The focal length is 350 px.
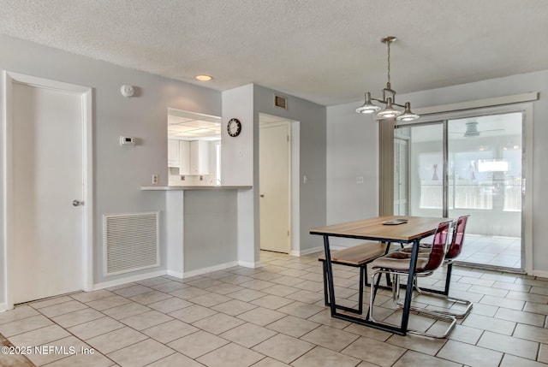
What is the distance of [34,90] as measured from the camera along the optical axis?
3.32 m

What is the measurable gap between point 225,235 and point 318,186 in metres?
1.97

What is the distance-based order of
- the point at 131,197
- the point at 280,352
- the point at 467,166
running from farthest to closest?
the point at 467,166 → the point at 131,197 → the point at 280,352

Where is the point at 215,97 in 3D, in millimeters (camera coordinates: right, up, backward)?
(-828, 1221, -4965)

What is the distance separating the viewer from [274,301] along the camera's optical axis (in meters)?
3.31

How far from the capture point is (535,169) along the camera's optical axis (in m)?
4.23

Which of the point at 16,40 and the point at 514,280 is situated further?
the point at 514,280

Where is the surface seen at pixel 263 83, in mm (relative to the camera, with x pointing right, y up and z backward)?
(-142, 1328, -4664)

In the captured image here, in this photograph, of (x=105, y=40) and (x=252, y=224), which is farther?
(x=252, y=224)

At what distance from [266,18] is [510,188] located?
147 inches

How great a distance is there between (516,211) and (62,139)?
208 inches

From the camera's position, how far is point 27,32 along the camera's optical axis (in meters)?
3.05

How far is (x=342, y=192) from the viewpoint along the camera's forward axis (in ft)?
19.3

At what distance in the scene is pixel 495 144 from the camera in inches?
179

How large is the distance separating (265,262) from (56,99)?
3185mm

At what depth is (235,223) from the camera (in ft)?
15.7

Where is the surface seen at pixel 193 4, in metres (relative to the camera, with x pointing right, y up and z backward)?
(-0.59, 1.32, -2.59)

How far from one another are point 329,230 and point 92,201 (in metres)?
2.47

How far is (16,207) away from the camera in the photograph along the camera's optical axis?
3.20 metres

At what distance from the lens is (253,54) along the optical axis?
3.61m

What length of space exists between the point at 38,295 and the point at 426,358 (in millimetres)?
3399

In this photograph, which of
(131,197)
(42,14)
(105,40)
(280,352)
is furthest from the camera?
(131,197)

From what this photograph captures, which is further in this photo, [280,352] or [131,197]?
[131,197]
